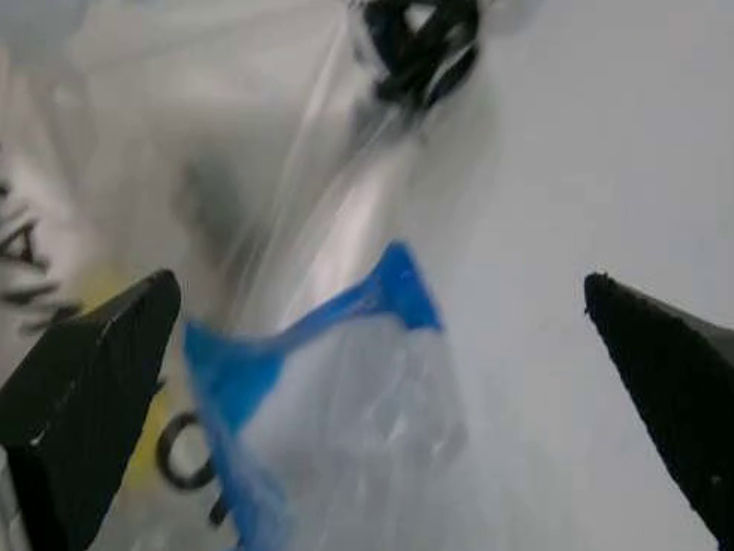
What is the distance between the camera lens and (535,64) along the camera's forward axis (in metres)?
0.273

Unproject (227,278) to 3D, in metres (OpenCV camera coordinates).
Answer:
(-0.091, 0.001, 0.313)

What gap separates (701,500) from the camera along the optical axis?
93mm

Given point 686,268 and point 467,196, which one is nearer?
point 686,268

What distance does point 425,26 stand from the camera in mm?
274

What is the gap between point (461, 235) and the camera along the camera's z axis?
282mm

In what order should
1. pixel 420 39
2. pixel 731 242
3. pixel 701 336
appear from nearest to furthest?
pixel 701 336 → pixel 731 242 → pixel 420 39

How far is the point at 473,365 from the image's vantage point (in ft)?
0.888

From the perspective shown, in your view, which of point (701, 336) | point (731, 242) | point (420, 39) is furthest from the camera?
point (420, 39)

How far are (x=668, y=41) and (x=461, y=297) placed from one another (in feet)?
0.449

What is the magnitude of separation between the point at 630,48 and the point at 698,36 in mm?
28

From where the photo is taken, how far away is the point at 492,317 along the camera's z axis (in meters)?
0.268

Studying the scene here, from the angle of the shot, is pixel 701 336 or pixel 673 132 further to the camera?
pixel 673 132

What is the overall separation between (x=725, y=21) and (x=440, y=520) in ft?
0.750

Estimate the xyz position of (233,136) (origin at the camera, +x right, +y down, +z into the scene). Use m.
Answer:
(-0.088, -0.069, 0.314)

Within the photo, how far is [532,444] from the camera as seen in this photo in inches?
9.93

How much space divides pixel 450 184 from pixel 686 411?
7.99 inches

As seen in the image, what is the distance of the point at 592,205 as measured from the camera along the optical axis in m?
0.252

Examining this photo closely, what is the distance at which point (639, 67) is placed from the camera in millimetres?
250

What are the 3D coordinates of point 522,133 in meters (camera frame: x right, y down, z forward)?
(0.085, -0.058, 0.273)

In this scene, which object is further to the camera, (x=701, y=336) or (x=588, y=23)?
(x=588, y=23)

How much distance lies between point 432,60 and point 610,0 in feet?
0.302

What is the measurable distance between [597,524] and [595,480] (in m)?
0.015
